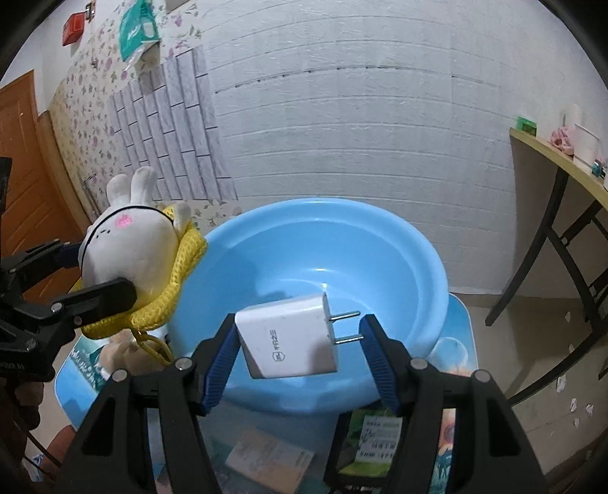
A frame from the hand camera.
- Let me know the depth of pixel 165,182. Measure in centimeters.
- 86.8 cm
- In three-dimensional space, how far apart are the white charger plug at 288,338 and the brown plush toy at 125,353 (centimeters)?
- 22.2 cm
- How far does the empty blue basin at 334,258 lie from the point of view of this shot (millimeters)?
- 302 mm
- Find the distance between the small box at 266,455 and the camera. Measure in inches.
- 5.3 in
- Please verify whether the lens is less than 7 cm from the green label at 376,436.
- no
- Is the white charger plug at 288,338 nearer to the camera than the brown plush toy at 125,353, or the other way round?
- the white charger plug
